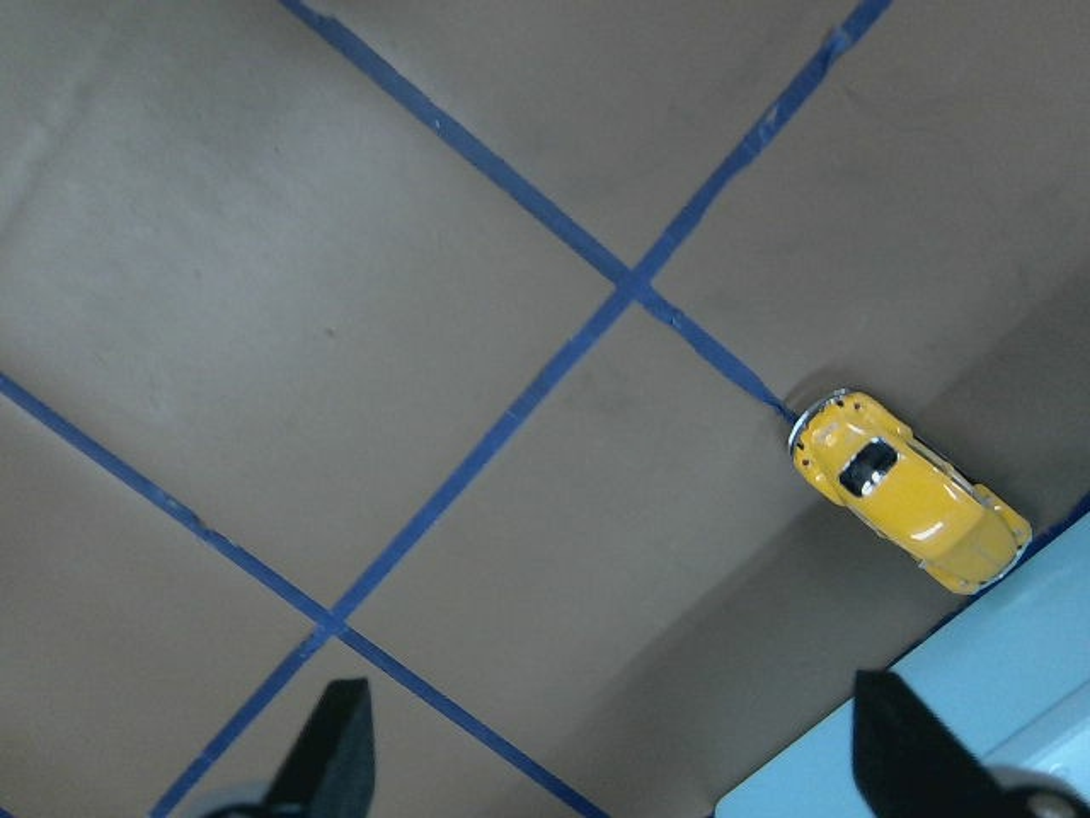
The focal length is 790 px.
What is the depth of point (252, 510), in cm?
40.9
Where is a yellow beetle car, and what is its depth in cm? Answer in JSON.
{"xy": [854, 450], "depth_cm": 35.1}
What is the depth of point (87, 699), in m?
0.451
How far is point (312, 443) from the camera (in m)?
0.396
